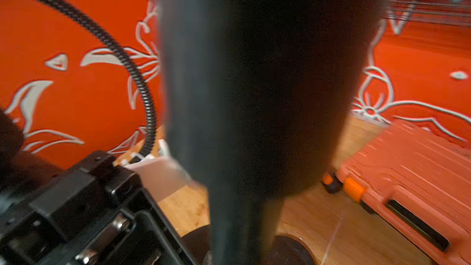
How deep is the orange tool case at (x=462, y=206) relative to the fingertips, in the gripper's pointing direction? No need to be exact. 18 cm.
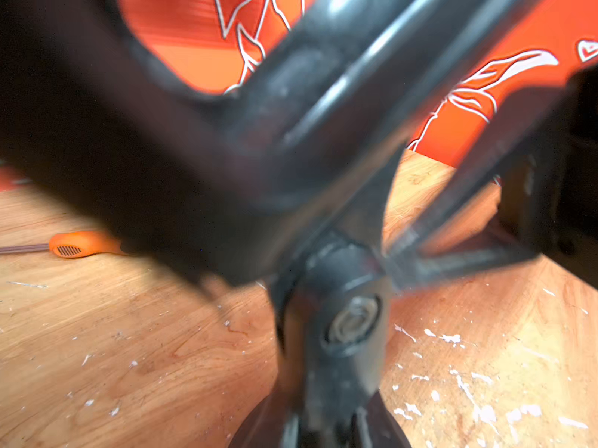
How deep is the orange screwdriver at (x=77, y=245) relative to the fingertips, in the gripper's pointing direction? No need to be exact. 14 cm.
